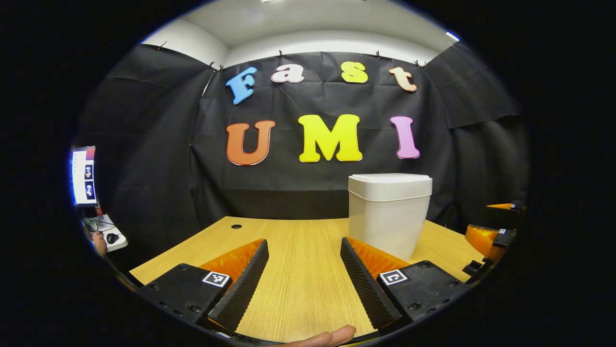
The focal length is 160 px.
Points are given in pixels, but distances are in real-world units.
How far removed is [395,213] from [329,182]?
0.482 metres

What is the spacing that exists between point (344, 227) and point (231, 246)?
0.444 meters

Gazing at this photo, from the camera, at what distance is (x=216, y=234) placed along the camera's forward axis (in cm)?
48.2

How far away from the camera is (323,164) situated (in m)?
0.753

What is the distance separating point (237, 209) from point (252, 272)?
753 mm

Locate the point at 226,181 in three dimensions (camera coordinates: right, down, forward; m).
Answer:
(-0.426, 0.027, 0.754)

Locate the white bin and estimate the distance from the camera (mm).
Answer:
(388, 217), 263 mm

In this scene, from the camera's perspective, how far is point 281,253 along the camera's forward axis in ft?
1.337

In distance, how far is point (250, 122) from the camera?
2.583 feet

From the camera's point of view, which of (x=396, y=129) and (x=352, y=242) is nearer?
(x=352, y=242)

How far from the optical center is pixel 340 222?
0.653m

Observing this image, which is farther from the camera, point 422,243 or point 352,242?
point 422,243

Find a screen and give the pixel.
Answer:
[84, 176]

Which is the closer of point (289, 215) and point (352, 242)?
point (352, 242)

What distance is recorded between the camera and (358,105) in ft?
2.484

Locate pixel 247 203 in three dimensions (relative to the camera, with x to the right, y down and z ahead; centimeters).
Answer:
(-30.6, 15.2, 75.1)

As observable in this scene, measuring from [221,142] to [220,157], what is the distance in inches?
3.98

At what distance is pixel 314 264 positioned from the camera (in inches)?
13.82

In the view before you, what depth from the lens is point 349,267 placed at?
10.4cm
